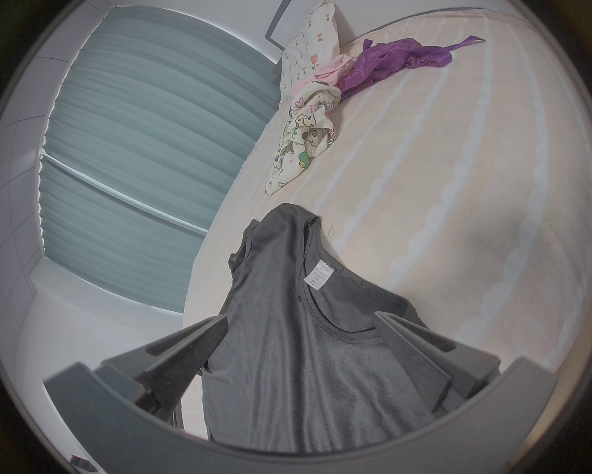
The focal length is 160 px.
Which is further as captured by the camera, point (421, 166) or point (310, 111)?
point (310, 111)

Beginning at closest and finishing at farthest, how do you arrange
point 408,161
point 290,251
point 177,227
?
point 408,161 < point 290,251 < point 177,227

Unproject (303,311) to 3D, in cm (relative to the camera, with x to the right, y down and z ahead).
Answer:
(1.0, 9.1, 18.5)

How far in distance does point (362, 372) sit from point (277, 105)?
179.3cm

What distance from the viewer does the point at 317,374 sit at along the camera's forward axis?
0.447 ft

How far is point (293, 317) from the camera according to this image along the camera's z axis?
0.194 m

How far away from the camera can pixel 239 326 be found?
0.291 m

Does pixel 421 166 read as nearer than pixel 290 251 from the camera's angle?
Yes

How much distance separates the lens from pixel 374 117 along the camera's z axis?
0.212m

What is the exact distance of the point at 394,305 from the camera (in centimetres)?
11.3

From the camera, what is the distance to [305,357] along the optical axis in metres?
0.156

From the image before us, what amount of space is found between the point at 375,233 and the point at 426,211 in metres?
0.055

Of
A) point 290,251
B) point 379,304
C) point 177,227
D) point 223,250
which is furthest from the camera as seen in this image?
point 177,227

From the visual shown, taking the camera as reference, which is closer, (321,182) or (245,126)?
(321,182)

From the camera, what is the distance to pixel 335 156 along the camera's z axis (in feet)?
0.835

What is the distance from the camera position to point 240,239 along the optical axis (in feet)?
1.568

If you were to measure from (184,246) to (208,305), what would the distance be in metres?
1.428

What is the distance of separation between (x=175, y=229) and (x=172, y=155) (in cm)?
75.3

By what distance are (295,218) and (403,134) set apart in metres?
0.201

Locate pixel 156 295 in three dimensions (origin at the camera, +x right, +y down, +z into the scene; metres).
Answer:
(-1.948, 0.807, 1.719)

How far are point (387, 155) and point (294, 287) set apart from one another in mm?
212

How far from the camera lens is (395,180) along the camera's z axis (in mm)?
154

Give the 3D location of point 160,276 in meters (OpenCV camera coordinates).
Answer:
(-1.720, 0.491, 1.627)
